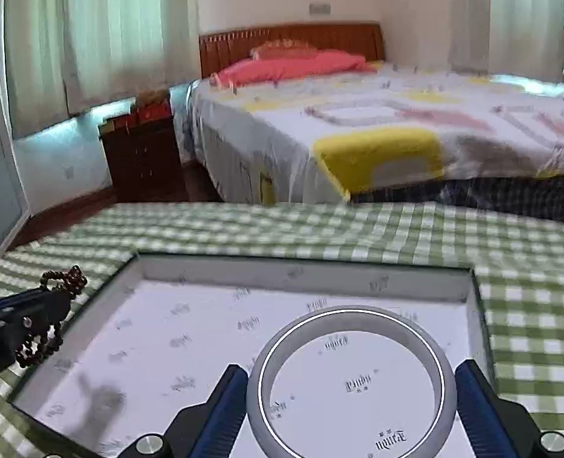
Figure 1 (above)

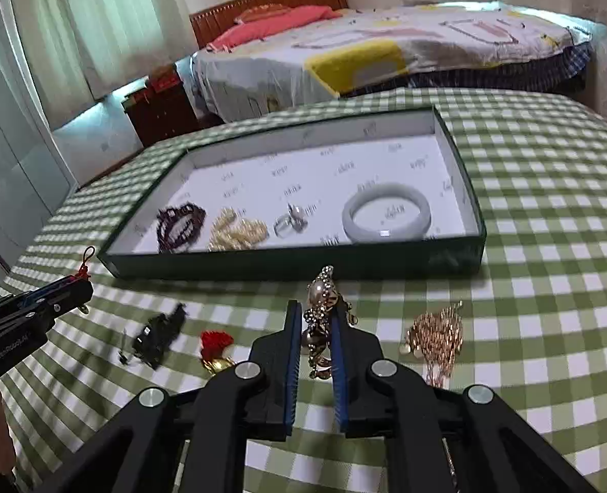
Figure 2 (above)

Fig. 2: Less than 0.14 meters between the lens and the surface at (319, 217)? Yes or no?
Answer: no
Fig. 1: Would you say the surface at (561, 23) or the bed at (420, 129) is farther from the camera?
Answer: the surface at (561, 23)
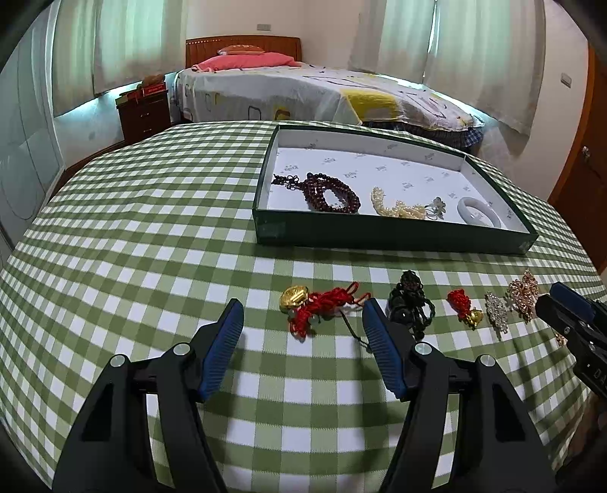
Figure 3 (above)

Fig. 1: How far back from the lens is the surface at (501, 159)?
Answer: 0.597 meters
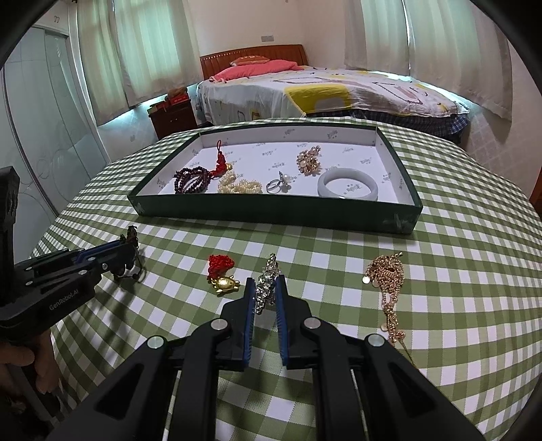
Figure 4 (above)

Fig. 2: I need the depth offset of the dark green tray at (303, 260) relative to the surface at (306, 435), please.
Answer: 0.058 meters
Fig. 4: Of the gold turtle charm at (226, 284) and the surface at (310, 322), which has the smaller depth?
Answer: the surface at (310, 322)
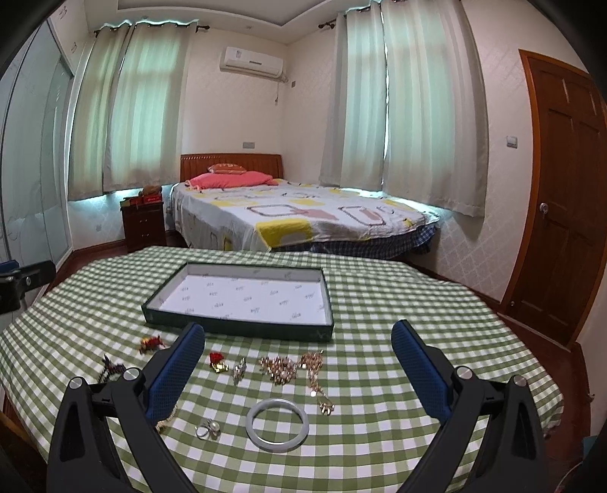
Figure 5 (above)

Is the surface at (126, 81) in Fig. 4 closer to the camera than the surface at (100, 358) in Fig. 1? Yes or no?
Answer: no
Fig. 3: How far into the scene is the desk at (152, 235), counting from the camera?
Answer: 0.180 meters
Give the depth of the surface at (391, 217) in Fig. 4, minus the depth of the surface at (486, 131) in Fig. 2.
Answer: -0.141 meters
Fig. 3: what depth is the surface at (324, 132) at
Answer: 0.308 meters
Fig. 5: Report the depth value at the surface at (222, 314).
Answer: 0.394 meters
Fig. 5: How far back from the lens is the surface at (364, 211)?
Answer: 1.241 meters
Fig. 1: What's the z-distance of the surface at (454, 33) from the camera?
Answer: 1.739 meters
